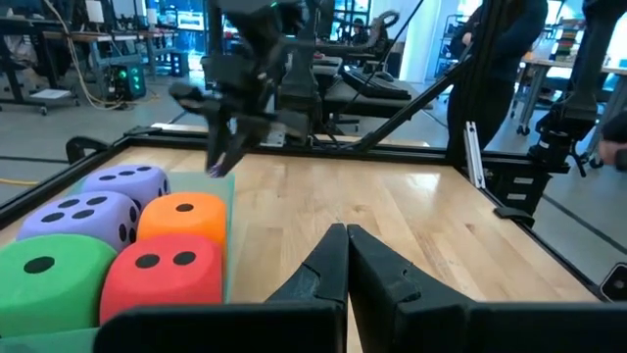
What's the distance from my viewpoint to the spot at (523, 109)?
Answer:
about 382.1 cm
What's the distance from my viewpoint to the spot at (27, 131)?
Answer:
about 296.3 cm
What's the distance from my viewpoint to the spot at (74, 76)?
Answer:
about 413.4 cm
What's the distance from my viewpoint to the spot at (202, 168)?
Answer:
about 60.1 cm
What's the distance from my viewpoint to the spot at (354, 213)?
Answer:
about 49.2 cm
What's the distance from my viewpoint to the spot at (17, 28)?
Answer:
about 341.2 cm
